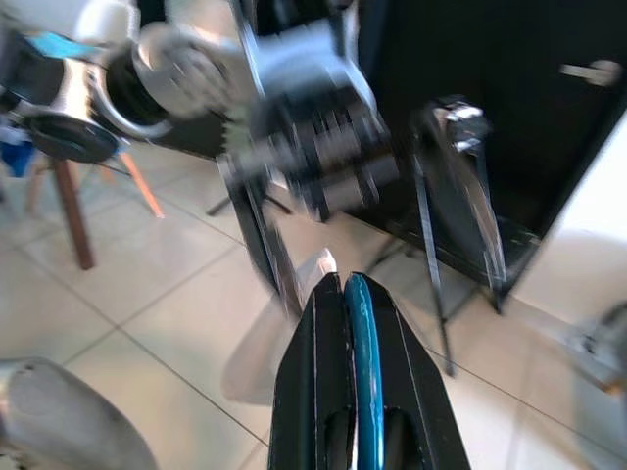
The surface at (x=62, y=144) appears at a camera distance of 313 mm.
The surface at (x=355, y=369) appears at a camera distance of 69 mm.
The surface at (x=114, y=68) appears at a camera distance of 280 mm.
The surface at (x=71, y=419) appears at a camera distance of 329 mm.
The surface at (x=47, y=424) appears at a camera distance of 307 mm.
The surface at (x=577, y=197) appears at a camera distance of 1086 mm.
